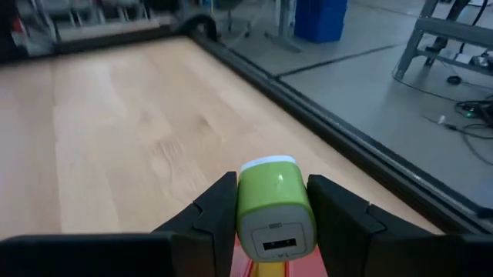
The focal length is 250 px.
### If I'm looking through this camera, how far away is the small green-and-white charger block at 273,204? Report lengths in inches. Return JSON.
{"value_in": 3.3}

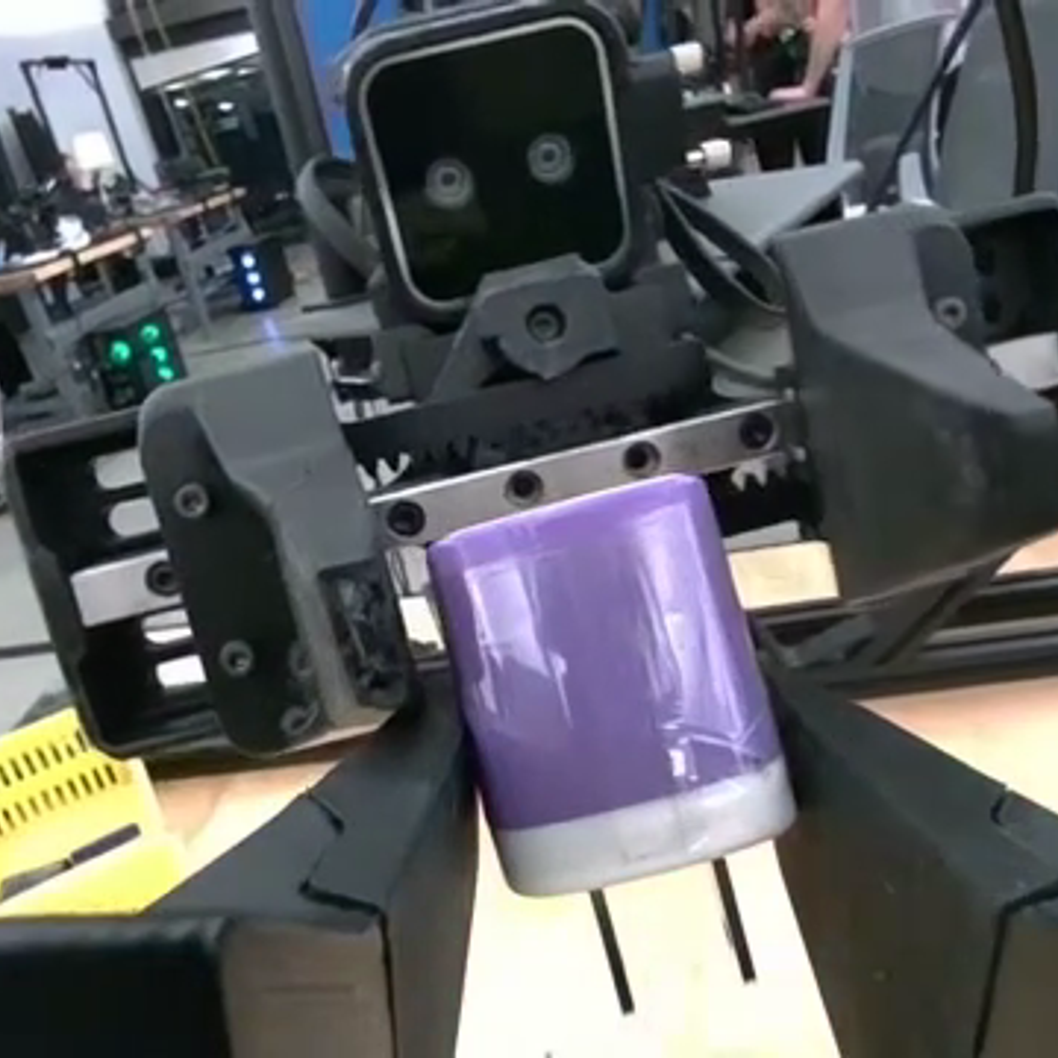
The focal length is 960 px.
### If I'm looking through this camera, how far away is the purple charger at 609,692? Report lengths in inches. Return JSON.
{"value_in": 3.5}

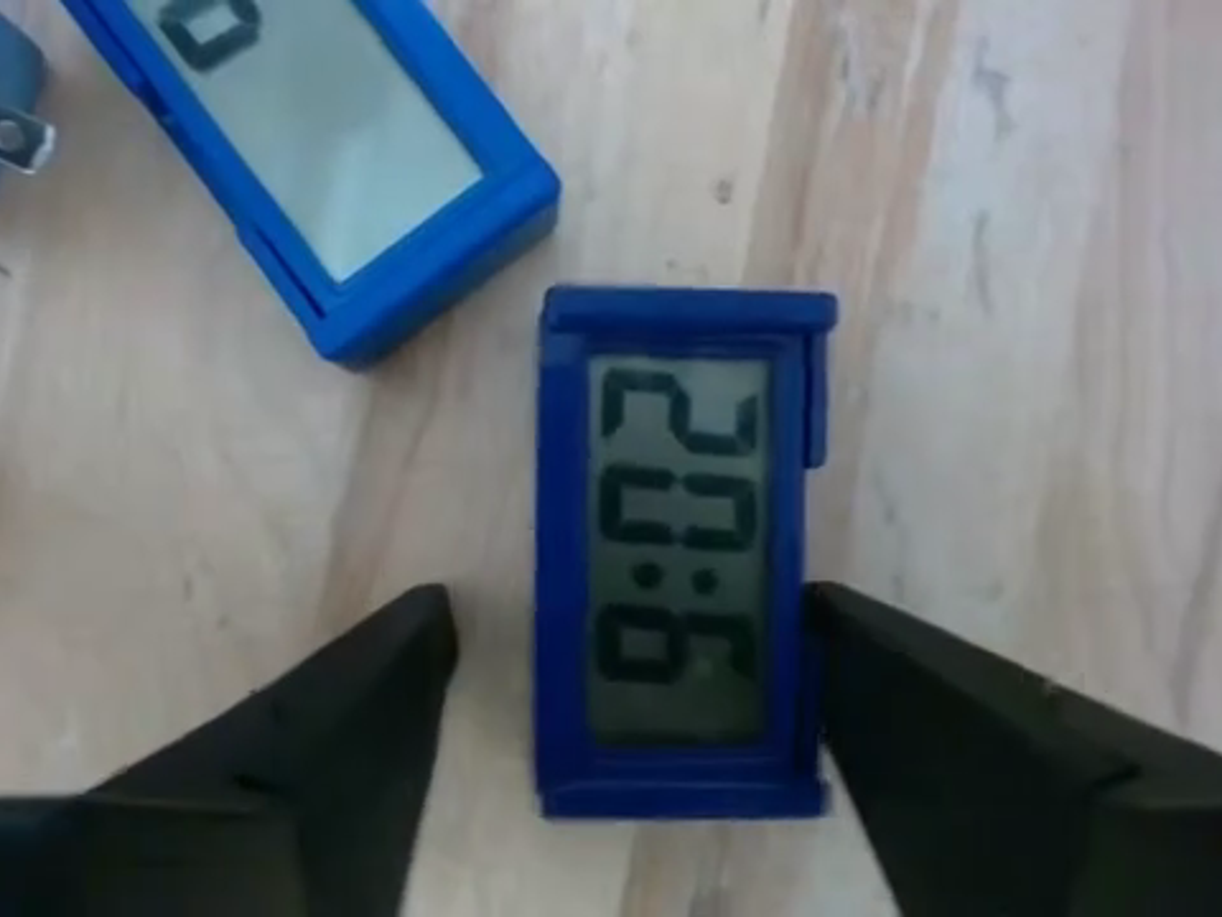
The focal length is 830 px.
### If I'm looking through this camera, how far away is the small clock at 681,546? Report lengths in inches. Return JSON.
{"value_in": 3.5}

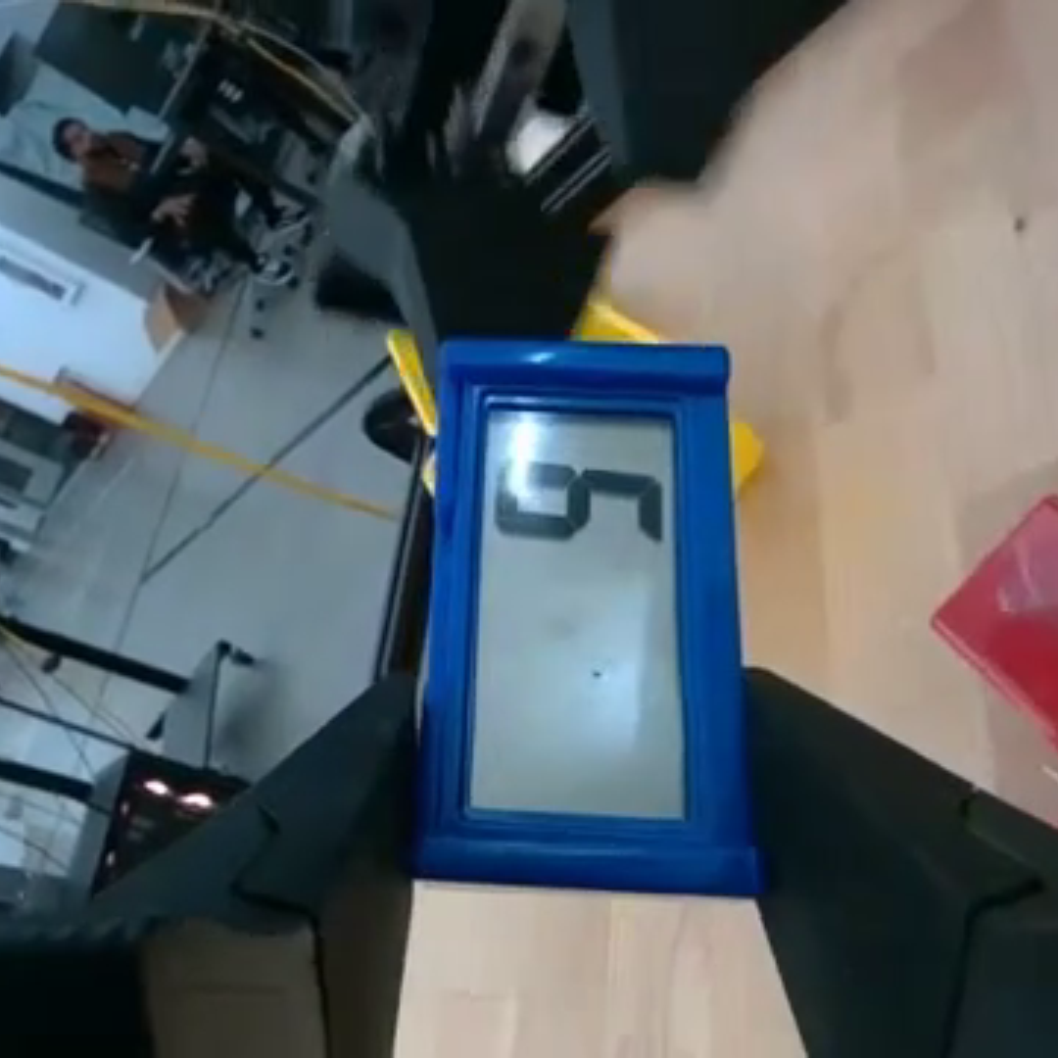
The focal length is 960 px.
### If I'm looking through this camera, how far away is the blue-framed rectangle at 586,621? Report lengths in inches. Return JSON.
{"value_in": 3.9}

